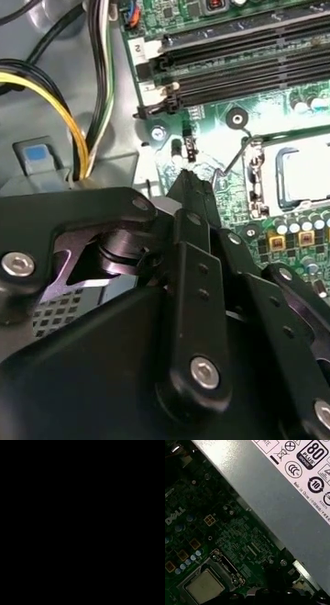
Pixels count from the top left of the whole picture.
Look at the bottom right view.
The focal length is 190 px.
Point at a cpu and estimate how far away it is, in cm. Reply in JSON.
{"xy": [205, 586], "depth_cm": 20.6}
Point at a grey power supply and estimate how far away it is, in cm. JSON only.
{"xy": [309, 453], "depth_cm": 8.0}
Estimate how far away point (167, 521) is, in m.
0.22
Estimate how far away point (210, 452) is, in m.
0.08
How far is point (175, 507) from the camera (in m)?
0.22
